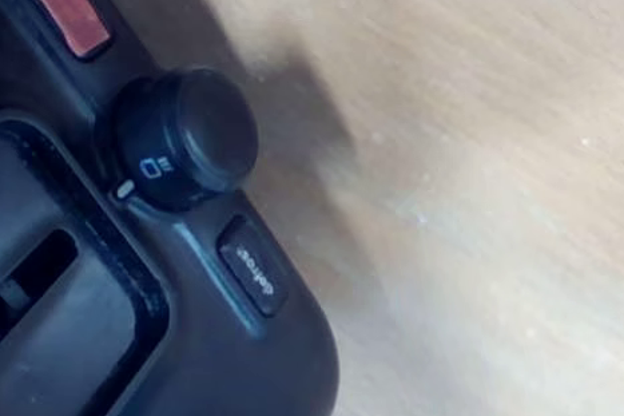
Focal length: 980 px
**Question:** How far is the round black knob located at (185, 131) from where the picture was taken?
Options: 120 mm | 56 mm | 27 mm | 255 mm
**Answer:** 255 mm

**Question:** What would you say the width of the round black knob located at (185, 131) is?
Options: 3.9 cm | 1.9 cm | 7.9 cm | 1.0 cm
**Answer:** 3.9 cm

